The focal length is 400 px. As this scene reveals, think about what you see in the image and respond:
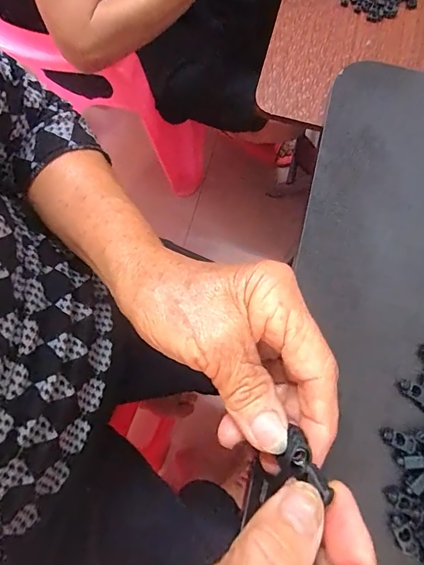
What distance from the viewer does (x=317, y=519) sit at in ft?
0.528

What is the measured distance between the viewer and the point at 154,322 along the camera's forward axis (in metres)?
0.188

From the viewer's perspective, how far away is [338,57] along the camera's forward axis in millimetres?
514

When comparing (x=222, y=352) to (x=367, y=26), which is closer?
(x=222, y=352)

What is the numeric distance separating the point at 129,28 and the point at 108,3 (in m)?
0.039

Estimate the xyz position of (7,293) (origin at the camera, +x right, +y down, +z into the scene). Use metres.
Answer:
(-0.123, 0.004, 0.255)

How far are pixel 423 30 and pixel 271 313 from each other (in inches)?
22.61

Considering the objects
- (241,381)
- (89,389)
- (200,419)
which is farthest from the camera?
(200,419)

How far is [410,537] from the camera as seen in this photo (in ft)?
0.736

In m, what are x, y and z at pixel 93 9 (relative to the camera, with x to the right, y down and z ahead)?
(-0.151, -0.346, 0.464)

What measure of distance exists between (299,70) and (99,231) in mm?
429

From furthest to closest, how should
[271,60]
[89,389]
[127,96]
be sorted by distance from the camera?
[127,96] → [271,60] → [89,389]

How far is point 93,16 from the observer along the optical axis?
0.472 m

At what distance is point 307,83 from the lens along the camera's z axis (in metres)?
0.509

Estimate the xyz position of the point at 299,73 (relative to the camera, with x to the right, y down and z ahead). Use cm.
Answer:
(12.2, -29.1, 51.0)

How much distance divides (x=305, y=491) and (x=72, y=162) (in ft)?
0.750

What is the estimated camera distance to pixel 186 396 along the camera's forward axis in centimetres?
80.9

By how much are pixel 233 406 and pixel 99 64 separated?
19.40 inches

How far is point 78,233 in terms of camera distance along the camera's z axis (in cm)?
24.8

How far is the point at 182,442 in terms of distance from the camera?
0.982 metres

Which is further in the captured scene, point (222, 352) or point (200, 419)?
point (200, 419)

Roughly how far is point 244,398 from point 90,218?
132 mm
